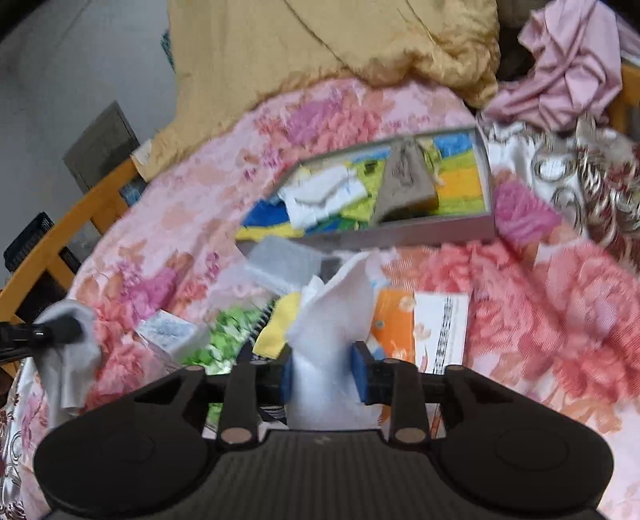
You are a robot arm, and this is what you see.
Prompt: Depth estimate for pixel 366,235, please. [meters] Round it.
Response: roughly 0.33 m

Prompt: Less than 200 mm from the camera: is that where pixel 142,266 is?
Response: no

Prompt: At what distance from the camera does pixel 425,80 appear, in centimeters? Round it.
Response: roughly 52 cm

